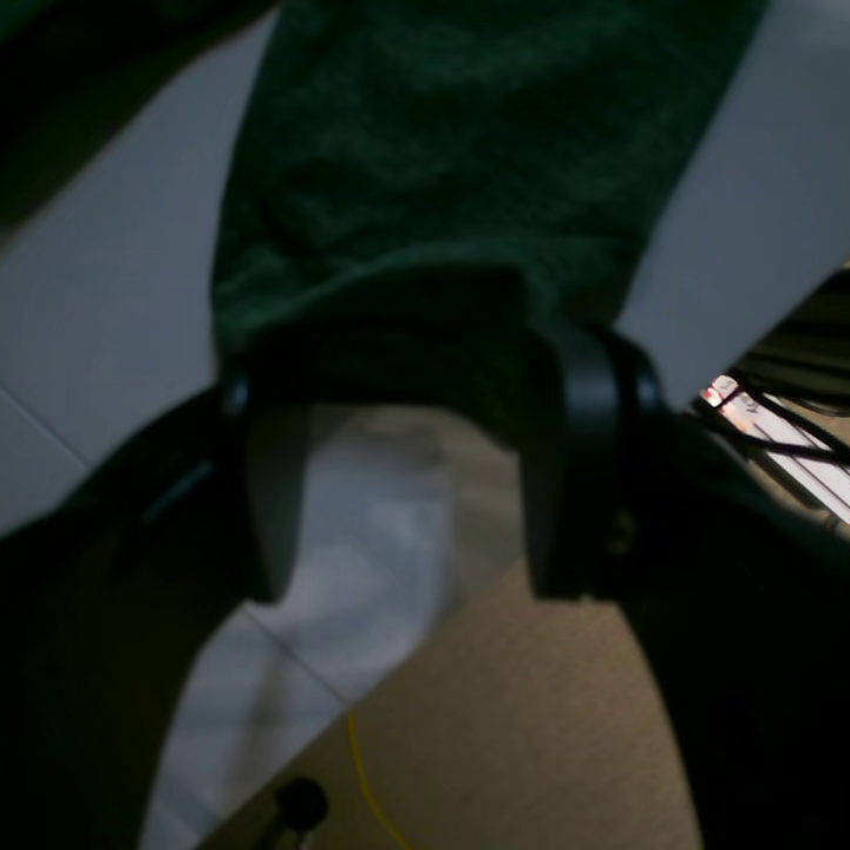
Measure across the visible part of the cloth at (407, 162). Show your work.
Real span ≈ 10.1 cm
Edge pixels: (244, 120), (652, 225)
Apparent span = sqrt((652 - 244)^2 + (225 - 120)^2) = 421 px
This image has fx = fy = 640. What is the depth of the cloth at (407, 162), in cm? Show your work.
Depth = focal length * real span / apparent span = 640 * 10.1 / 421 = 15.4 cm
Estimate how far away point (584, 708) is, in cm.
102.3
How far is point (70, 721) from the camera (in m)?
0.062
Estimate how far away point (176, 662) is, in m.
0.084
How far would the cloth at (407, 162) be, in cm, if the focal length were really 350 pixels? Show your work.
Depth = focal length * real span / apparent span = 350 * 10.1 / 421 = 8.4 cm
